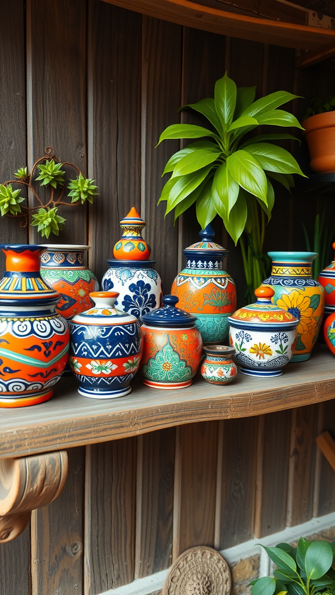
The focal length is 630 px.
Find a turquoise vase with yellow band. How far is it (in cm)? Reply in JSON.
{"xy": [298, 297], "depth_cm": 119.6}
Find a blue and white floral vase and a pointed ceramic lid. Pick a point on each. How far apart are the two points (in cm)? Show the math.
Blue and white floral vase: pixel (134, 271), depth ≈ 112.8 cm
Pointed ceramic lid: pixel (263, 311), depth ≈ 110.4 cm
Difference in the image plane ≈ 24.1 cm
Depth difference = 112.8 − 110.4 = 2.4 cm
Straight-line distance = √(difference in the image plane² + depth difference²) = √(24.1² + 2.4²) = 24.2 cm
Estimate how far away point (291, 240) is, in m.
1.52
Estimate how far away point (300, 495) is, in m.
1.64
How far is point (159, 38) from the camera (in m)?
1.28
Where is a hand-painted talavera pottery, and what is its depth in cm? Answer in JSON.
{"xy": [207, 288], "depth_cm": 116.5}
